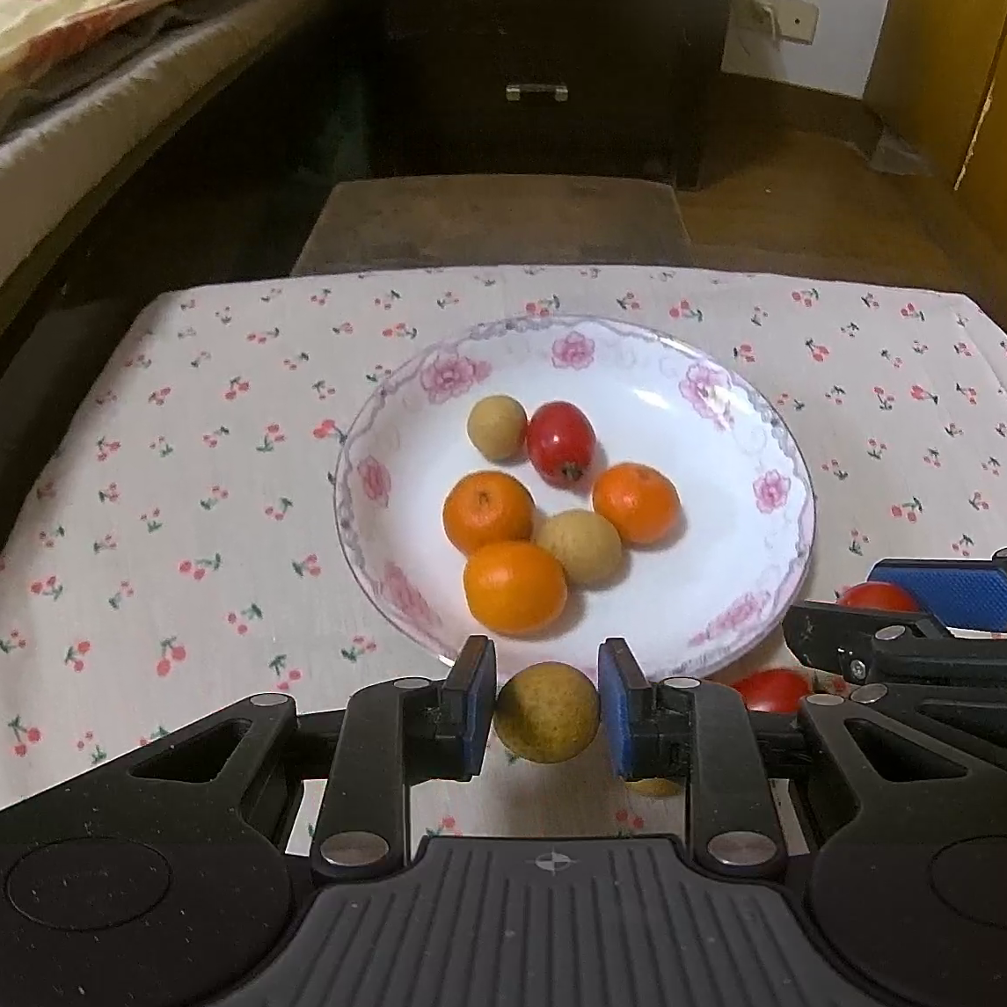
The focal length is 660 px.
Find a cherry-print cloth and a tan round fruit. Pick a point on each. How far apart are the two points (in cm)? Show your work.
Cherry-print cloth: pixel (170, 577), depth ≈ 24.3 cm
Tan round fruit: pixel (586, 545), depth ≈ 23.6 cm
Gap across the image ≈ 17.5 cm
Depth gap = 24.3 - 23.6 = 0.7 cm
Total distance = √(gap across the image² + depth gap²) = √(17.5² + 0.7²) = 17.5 cm
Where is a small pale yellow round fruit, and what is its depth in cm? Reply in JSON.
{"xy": [546, 708], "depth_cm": 14.3}
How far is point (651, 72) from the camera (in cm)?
83.8
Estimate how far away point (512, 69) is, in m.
0.829
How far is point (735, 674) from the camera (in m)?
0.237
